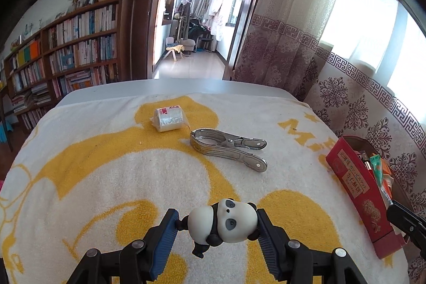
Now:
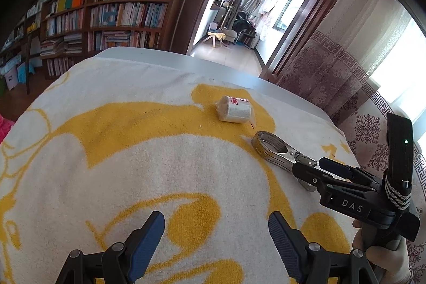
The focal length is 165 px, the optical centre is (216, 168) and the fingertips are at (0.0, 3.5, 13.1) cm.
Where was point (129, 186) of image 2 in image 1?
[87, 206]
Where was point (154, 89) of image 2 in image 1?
[103, 122]
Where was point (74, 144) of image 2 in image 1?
[49, 185]
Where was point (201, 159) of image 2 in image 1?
[140, 171]
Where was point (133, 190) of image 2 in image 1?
[90, 208]
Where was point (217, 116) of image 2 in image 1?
[155, 129]
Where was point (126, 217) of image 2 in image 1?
[87, 230]
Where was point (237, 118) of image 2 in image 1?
[172, 125]
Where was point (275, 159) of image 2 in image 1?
[215, 151]
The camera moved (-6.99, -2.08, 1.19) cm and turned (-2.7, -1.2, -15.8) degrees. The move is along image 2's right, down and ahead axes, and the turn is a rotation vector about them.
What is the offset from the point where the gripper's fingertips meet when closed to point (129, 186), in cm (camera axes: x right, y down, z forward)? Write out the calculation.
Match in image 1: (87, 206)
Lens distortion: too large to triangulate
Depth by eye ~ 13.5 cm
Right of the camera ~ -7.9 cm
Down from the camera ~ 1.6 cm
From the fingertips = (right, down, depth) - fingertips = (-7.9, 1.6, 13.5) - (0.0, 3.5, 13.1) = (-7.9, -1.9, 0.4) cm
Between the fingers? no
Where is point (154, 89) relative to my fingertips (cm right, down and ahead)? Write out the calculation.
Match in image 1: (103, 122)
Lens distortion: too large to triangulate
Depth by eye ~ 22.9 cm
Right of the camera ~ -9.9 cm
Down from the camera ~ -12.7 cm
From the fingertips = (right, down, depth) - fingertips = (-9.9, -12.7, 22.9) - (0.0, 3.5, 13.1) = (-9.9, -16.2, 9.8) cm
Between the fingers? no
